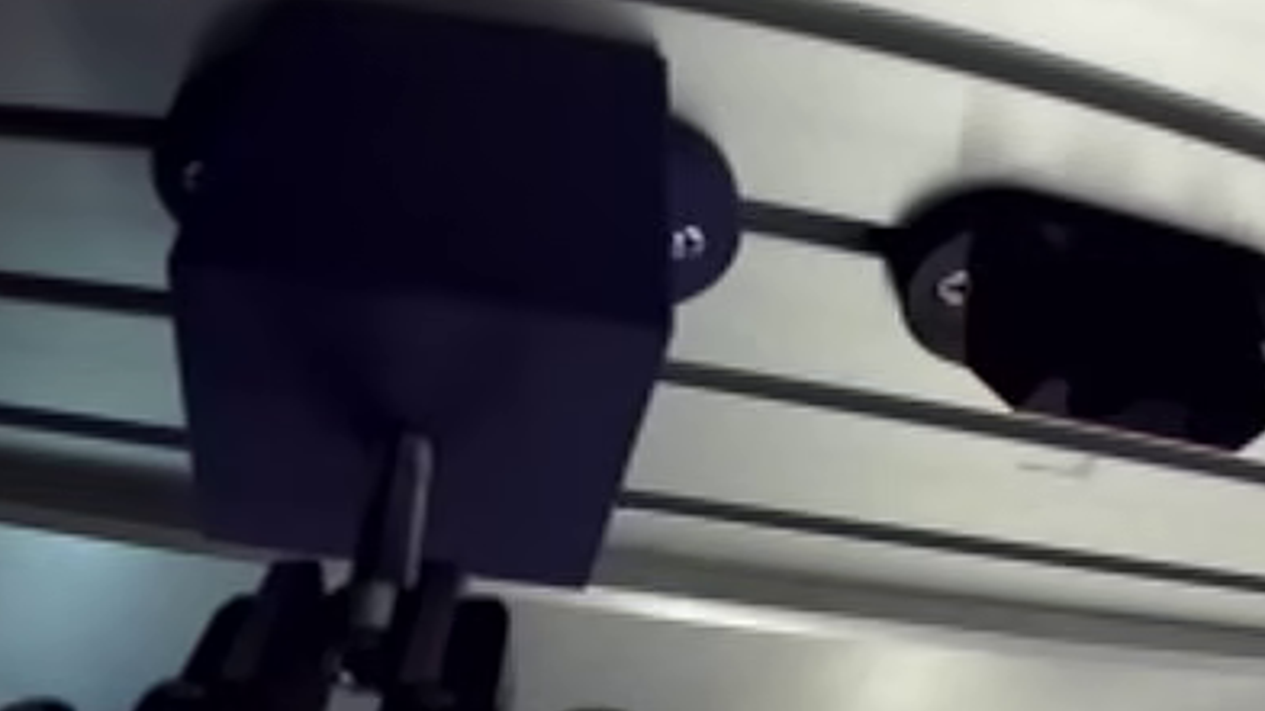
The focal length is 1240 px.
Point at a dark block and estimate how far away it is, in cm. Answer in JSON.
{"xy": [416, 265], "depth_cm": 17.6}
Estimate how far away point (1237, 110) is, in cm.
22.7
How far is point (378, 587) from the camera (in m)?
0.17
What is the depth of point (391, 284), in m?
0.18
